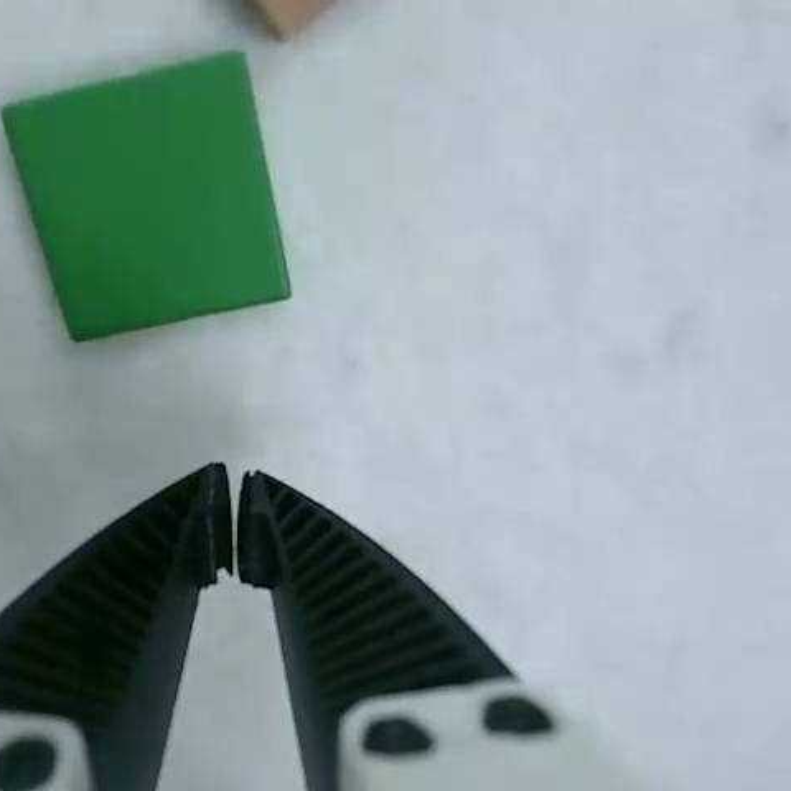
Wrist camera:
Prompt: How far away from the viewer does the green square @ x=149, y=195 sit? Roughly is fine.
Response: About 4 inches.

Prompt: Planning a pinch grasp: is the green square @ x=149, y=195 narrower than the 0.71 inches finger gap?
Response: No.

